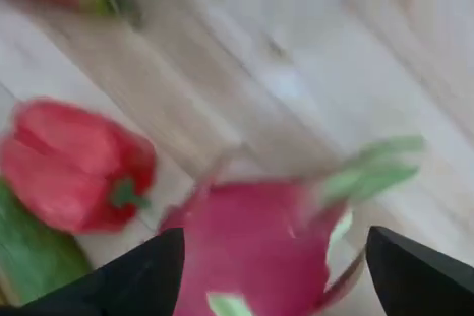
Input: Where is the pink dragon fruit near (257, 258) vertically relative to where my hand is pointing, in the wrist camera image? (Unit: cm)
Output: down: 2.9
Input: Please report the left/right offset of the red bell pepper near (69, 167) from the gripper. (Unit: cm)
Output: left: 10.2
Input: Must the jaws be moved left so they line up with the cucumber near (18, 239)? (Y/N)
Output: Y
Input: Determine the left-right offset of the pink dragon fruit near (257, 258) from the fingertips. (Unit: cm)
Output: left: 0.4
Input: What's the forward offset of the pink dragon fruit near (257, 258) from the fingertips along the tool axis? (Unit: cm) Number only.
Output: 3.3
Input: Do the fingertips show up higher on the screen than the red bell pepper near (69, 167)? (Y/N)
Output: N
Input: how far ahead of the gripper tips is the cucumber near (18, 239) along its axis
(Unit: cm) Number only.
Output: 7.7
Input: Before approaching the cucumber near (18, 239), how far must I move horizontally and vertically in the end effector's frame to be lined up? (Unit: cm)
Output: left: 14.6; down: 4.5
